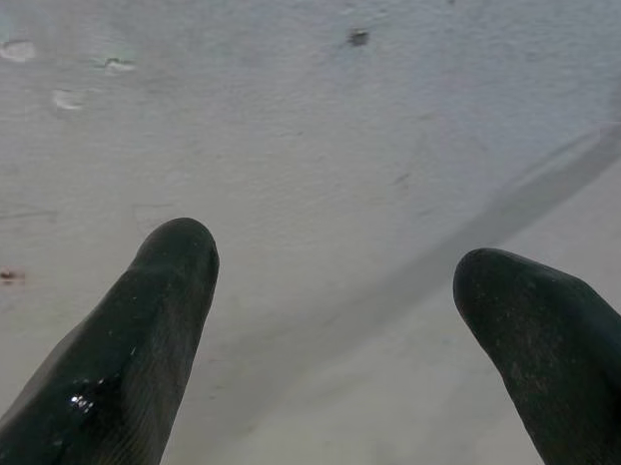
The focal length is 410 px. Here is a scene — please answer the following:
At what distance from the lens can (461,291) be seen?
102 millimetres

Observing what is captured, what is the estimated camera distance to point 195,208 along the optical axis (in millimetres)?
211

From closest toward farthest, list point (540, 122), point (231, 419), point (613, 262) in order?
point (540, 122) < point (613, 262) < point (231, 419)

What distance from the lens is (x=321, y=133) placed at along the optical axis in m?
0.191

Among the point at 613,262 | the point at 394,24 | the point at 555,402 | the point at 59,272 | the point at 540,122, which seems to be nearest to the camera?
the point at 555,402

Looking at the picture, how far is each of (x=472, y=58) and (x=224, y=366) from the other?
0.254 meters

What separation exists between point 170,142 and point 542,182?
19.4cm

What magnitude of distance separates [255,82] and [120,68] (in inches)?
2.11

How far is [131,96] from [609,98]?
0.716 ft

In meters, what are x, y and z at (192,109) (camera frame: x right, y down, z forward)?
(-0.052, -0.054, 0.177)

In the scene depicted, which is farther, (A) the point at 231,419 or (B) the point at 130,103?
(A) the point at 231,419

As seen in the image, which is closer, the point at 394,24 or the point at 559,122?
the point at 394,24

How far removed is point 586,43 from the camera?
0.569 ft

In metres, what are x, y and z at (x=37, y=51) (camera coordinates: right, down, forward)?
(-0.104, -0.069, 0.156)

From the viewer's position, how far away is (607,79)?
185 millimetres

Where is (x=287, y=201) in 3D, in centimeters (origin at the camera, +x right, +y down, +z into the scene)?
(-1.3, -1.6, 21.4)

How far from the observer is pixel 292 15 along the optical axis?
158 millimetres

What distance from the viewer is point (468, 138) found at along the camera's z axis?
19.8cm

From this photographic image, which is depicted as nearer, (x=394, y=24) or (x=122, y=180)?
(x=394, y=24)

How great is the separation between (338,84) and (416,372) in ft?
0.819

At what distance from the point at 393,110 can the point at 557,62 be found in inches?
2.92

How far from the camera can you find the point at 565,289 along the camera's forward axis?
0.238 ft

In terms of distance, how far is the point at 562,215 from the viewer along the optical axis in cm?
23.6
